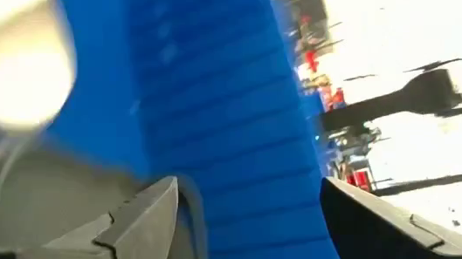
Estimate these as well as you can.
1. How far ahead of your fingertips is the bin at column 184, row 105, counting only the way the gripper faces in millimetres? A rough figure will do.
223mm.
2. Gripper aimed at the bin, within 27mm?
No.
